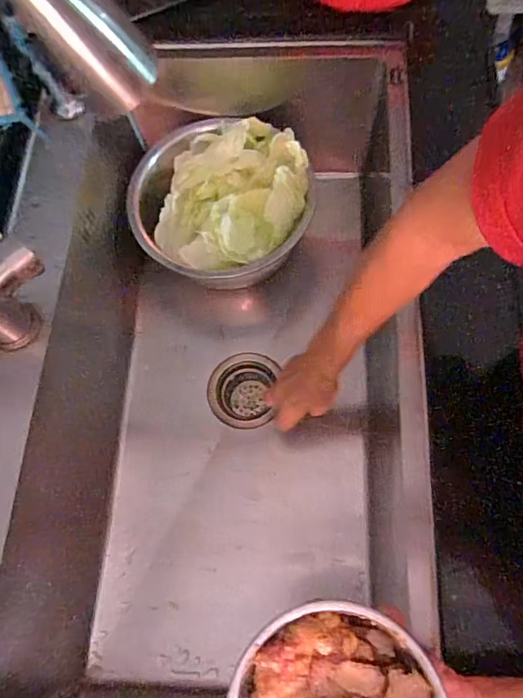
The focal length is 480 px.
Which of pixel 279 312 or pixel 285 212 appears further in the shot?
pixel 279 312

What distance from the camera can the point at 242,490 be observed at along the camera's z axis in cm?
61.6

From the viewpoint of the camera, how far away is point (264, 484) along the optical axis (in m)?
0.620

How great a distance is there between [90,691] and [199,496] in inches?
9.47

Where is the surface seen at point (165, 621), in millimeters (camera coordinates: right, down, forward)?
(-113, 329, 553)

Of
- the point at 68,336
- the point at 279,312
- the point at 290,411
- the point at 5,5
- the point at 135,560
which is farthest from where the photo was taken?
the point at 279,312

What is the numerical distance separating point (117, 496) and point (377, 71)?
2.154 ft

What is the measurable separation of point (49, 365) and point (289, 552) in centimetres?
40.3

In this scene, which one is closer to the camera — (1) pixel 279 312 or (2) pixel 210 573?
(2) pixel 210 573

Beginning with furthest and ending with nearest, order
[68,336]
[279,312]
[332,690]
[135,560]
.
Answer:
[279,312]
[68,336]
[135,560]
[332,690]

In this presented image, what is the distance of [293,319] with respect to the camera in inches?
31.71

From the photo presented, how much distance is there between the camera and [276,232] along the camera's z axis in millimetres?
664

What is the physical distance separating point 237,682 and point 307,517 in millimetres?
333

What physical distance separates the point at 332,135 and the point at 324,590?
62.9 centimetres

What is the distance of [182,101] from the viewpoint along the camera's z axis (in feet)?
2.356

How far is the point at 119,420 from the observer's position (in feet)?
2.303

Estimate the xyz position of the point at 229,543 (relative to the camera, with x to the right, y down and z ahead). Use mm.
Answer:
(-39, 248, 584)

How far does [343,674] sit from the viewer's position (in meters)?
0.268

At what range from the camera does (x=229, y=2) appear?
0.704m

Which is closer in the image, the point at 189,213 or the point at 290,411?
the point at 290,411

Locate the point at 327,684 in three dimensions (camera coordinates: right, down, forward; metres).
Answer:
(0.040, 0.204, 0.269)

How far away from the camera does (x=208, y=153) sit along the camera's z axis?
2.187ft
